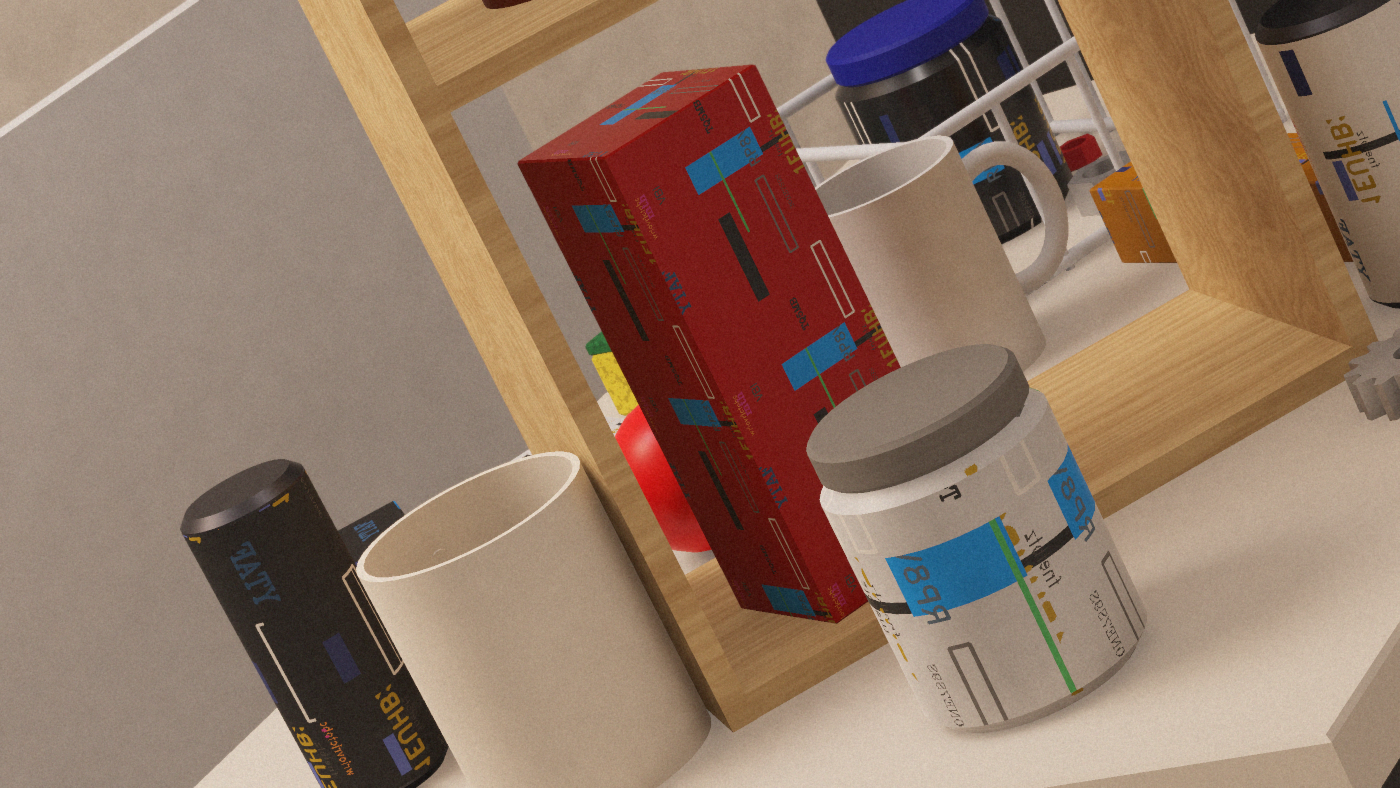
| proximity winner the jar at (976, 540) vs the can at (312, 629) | the jar |
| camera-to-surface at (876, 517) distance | 1.26 meters |
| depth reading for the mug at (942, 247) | 1.59 meters |
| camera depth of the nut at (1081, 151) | 1.85 meters |
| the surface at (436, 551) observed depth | 1.43 meters |
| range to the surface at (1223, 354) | 1.49 meters |
